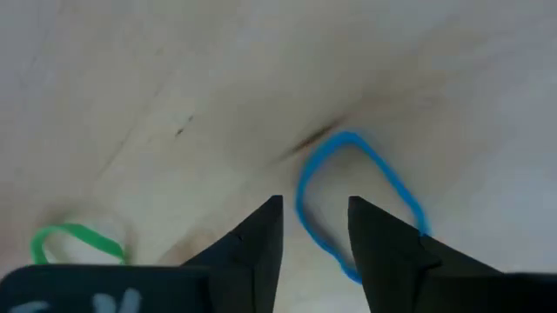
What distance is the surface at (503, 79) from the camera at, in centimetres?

~9.1 cm

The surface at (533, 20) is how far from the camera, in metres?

~0.084 m

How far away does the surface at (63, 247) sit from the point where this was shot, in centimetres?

~15.1 cm

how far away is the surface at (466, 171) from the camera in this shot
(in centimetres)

~10.5 cm

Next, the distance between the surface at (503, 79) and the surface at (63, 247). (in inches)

~8.4 in

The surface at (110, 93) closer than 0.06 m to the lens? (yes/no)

No

